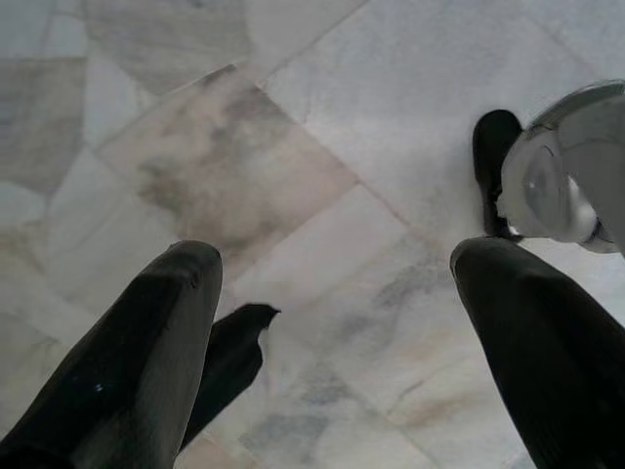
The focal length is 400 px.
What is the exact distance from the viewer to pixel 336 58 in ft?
1.959

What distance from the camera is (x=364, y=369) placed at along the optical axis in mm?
677

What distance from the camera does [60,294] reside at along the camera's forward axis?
85.8 cm

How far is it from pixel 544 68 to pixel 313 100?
0.325 meters

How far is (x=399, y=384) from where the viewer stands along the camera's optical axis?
66.7 centimetres

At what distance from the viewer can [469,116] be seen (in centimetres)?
56.7

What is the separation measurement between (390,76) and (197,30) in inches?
12.81

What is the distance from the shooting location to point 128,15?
2.210 ft

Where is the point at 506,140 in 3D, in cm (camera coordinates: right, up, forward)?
(25.6, 12.7, 53.0)

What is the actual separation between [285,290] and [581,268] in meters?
0.454

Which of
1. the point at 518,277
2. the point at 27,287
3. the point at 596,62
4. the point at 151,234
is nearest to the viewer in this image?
the point at 518,277

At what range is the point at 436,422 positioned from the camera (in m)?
0.665

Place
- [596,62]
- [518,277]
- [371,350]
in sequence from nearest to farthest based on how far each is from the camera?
[518,277], [596,62], [371,350]

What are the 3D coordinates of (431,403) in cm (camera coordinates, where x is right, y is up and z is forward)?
(19.3, -28.1, 66.0)

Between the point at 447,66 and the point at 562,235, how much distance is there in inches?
14.73

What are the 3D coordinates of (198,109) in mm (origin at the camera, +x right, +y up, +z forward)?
(-199, 212, 671)

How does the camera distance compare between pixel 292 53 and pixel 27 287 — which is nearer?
pixel 292 53

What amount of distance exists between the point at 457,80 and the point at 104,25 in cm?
60.5

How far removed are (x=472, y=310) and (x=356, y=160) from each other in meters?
0.539

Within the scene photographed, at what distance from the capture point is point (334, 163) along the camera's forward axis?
2.056 ft

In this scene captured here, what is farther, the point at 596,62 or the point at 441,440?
the point at 441,440

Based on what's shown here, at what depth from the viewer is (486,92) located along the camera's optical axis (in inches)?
21.92

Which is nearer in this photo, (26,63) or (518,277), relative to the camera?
(518,277)
